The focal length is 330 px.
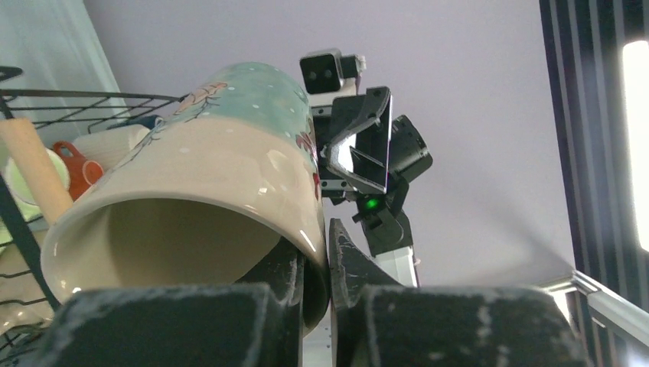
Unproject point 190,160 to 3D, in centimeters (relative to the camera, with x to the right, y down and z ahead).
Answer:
(-4.0, -0.7, 9.8)

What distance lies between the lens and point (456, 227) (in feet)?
2.699

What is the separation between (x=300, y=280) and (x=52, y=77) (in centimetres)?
64.2

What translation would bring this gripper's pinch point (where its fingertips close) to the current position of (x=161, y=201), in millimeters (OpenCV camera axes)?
(-74, -10, 0)

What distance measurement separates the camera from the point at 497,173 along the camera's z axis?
2.611ft

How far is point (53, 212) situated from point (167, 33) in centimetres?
62.3

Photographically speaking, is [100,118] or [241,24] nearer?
[100,118]

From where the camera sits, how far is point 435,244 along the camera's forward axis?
83.1 cm

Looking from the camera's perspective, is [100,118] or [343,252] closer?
[343,252]

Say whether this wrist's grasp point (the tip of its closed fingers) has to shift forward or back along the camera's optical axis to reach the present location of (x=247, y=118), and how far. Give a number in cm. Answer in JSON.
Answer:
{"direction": "back", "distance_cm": 2.5}

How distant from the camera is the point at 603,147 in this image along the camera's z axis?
2072 mm

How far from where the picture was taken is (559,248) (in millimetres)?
841

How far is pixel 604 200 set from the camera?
2.183 metres

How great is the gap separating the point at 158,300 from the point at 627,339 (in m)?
0.923

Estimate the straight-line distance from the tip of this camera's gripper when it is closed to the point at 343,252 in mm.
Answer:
52

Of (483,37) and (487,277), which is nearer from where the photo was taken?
(483,37)

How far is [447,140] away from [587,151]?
2030 mm

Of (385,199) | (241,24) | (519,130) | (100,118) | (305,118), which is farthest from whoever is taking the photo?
(519,130)

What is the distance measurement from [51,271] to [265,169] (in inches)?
2.93

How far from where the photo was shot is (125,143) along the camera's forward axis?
18.42 inches

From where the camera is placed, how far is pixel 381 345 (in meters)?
0.030

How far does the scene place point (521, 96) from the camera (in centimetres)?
75.9

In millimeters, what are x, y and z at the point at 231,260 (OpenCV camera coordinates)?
(-46, 37, 159)

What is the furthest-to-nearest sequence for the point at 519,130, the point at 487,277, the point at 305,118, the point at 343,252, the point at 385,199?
1. the point at 487,277
2. the point at 519,130
3. the point at 385,199
4. the point at 305,118
5. the point at 343,252

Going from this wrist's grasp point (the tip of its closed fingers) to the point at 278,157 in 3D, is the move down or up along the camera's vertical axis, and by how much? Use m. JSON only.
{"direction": "up", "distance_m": 0.027}

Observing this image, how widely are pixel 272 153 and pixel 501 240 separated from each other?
869 millimetres

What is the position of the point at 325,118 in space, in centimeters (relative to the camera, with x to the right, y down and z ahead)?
(-0.1, -6.8, 33.6)
